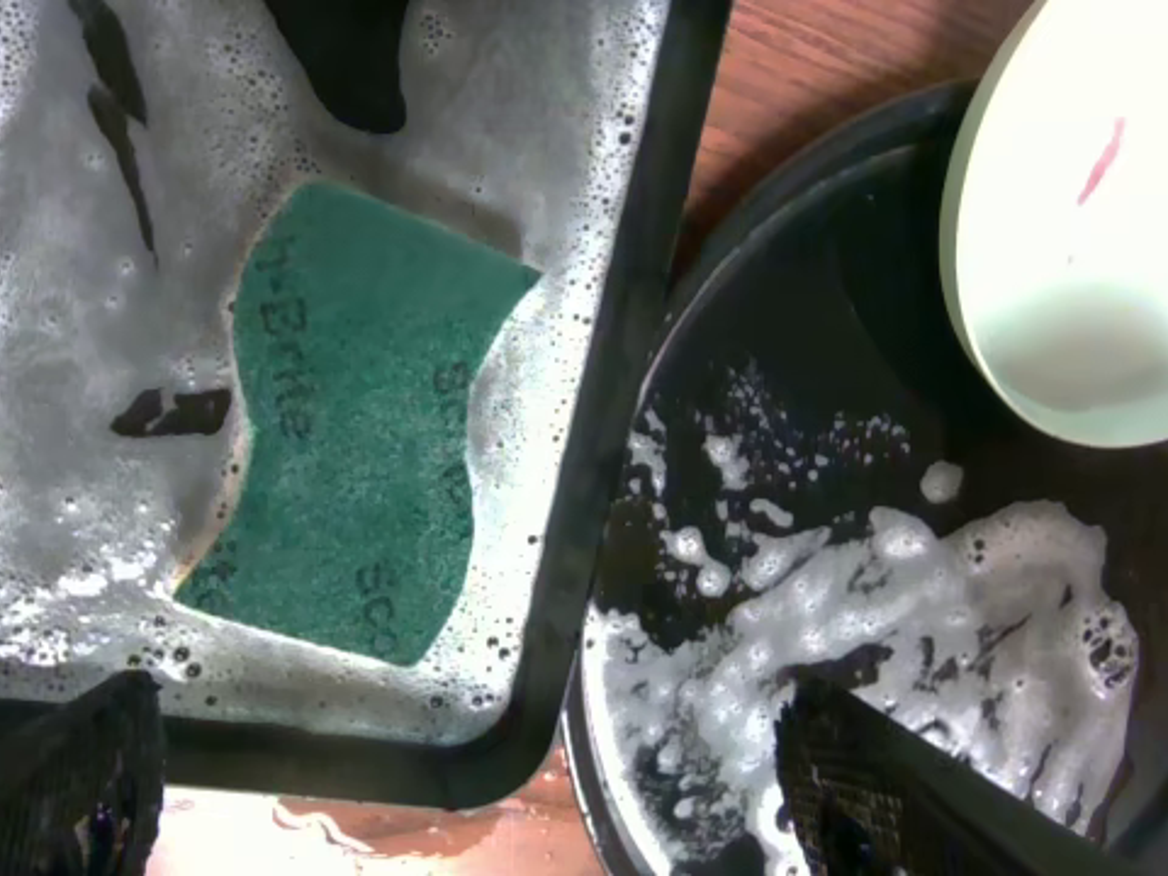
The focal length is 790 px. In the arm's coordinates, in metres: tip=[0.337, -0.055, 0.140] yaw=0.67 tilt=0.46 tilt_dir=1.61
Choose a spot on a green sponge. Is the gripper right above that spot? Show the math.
Green sponge: pixel (378, 300)
Going straight down, the gripper lands at: (343, 532)
Offset right in the image ≈ 0.009 m
Offset up in the image ≈ 0.060 m
Image right, in the arm's axes = (cos(yaw), sin(yaw)) = (cos(0.67), sin(0.67)) = (0.784, 0.621)
Image up, in the arm's axes = (-sin(yaw), cos(yaw)) = (-0.621, 0.784)
Move = offset right × image right + offset up × image up = 0.009 × (0.784, 0.621) + 0.060 × (-0.621, 0.784) = (-0.030, 0.053) m
Goal = tip + move = (0.337, -0.055) + (-0.030, 0.053) = (0.307, -0.002) m
Length of the move = √((-0.030)² + 0.053²) = 0.061 m
Lined up (within 0.02 m)? 0.061 ≥ 0.02, so no
